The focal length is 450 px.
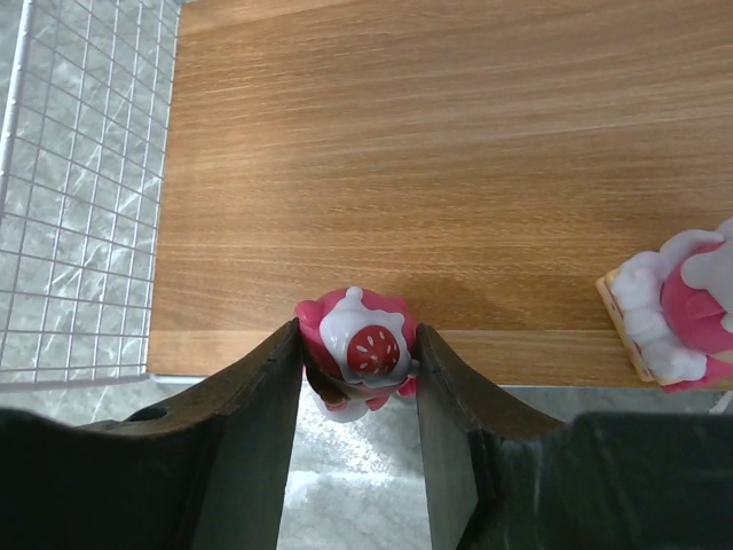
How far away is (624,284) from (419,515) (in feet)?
0.38

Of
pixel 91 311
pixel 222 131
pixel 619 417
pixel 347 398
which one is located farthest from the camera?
pixel 91 311

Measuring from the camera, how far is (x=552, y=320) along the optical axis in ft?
0.53

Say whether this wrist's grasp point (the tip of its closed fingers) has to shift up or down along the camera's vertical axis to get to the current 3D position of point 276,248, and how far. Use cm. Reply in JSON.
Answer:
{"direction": "up", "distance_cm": 2.9}

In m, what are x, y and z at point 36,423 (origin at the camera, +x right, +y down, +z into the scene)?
(-0.028, 0.012, 0.037)

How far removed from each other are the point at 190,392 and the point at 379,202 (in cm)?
12.0

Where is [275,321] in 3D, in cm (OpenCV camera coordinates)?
(-4.2, 2.1, 19.1)

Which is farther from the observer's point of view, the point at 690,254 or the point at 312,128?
the point at 312,128

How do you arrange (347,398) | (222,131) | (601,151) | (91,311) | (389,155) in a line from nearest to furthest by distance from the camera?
(347,398), (601,151), (389,155), (222,131), (91,311)

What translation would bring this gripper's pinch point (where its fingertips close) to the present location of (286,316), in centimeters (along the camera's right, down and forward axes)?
(-3.2, 0.0, 4.1)

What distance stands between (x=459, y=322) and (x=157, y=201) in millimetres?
168

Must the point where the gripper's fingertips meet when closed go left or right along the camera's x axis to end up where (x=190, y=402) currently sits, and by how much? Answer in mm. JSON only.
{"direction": "left", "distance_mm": 27}

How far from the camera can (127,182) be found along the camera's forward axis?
241 mm

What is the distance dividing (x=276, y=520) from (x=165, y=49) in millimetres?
250

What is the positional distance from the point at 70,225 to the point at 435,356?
23.7 cm

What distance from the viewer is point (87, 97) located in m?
0.26

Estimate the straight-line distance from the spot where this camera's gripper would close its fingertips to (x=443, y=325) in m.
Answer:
0.04

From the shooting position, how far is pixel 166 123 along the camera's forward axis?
22.5cm

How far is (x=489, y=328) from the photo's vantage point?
0.17m

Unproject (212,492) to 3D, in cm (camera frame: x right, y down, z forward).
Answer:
(-2.4, 3.2, 6.5)

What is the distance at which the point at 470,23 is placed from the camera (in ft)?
0.62

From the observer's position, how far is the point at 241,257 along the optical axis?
20.0 centimetres

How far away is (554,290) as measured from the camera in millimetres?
164

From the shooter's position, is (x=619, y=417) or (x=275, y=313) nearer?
(x=619, y=417)

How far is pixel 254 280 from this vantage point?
197 millimetres

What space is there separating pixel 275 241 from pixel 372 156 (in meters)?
0.06

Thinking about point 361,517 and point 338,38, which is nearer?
point 361,517
